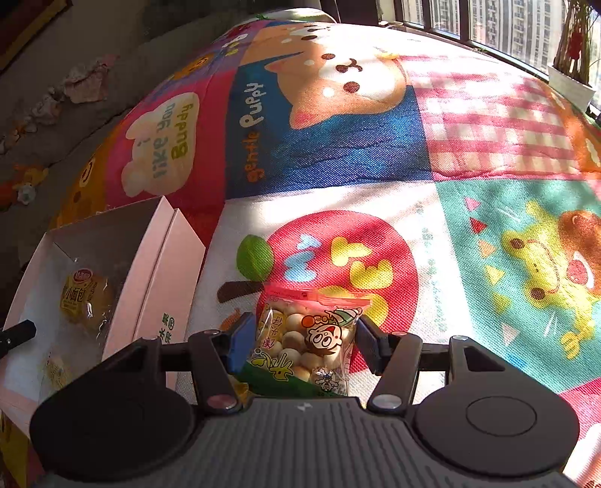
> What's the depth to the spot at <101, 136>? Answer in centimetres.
87.2 cm
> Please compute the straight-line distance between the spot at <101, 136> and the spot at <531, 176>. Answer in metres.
1.336 m
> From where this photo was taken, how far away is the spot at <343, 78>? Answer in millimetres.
252 mm
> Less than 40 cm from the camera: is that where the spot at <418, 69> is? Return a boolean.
True
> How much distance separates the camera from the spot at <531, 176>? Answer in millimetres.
203 mm
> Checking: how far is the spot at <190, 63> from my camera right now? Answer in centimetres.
38.8 cm
